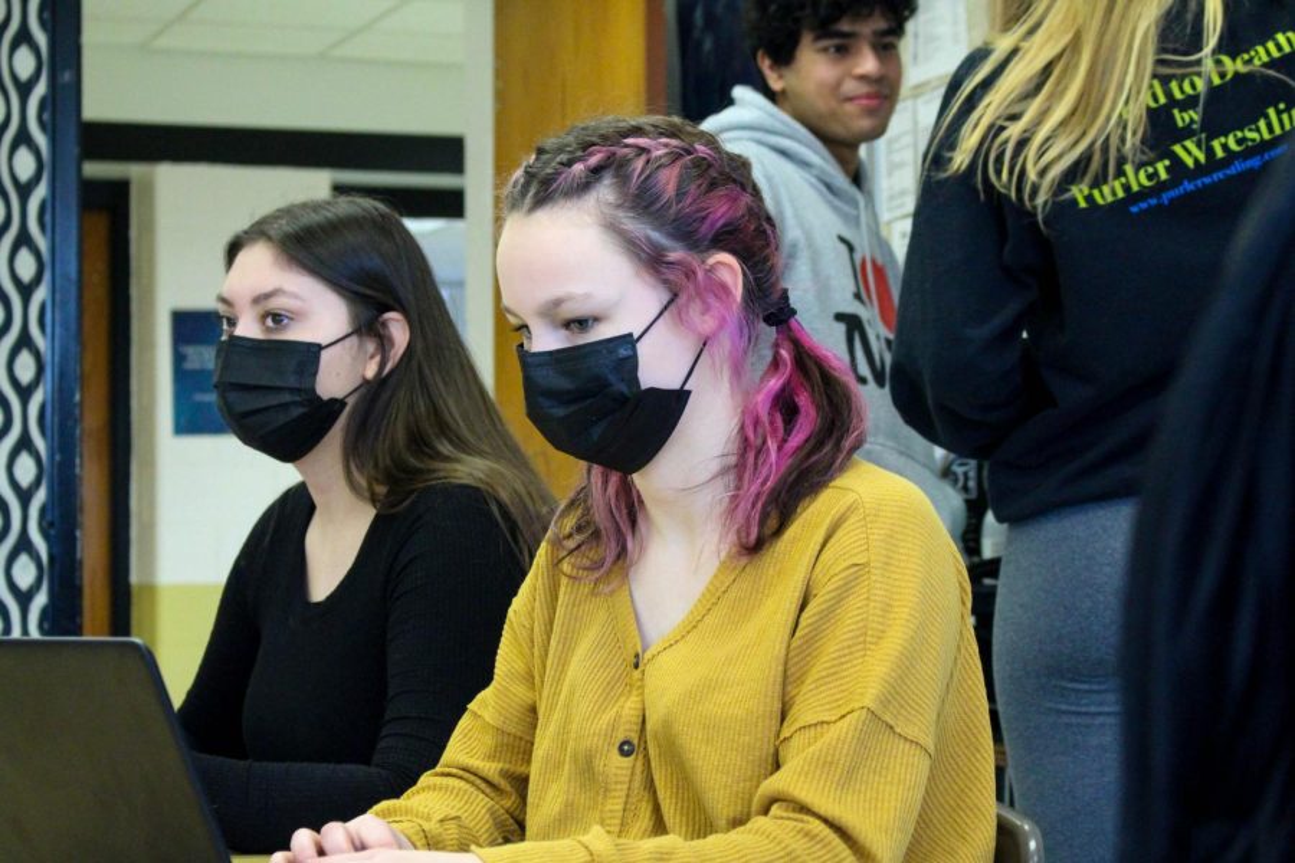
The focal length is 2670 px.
is the black face mask at pixel [602, 402] thinner than 1.1 feet across
Return JSON. Answer: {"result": true}
Can you tell how far the black face mask at pixel [602, 402] is from the camera (feet)? Return JSON. Answer: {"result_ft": 6.7}
